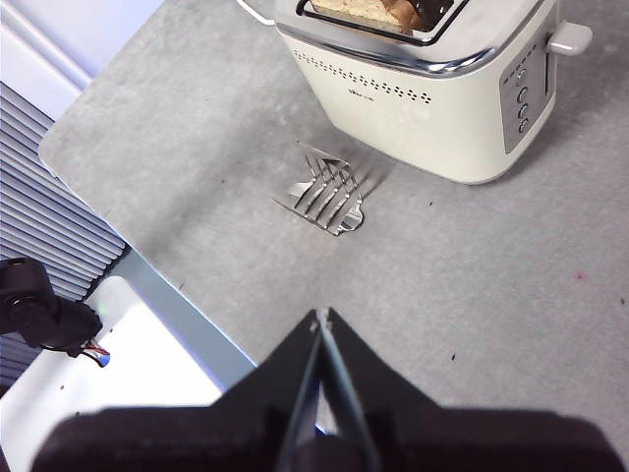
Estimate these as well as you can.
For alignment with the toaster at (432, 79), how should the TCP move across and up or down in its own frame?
84 mm to the right; 60 mm up
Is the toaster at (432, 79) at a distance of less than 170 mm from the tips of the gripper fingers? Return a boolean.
false
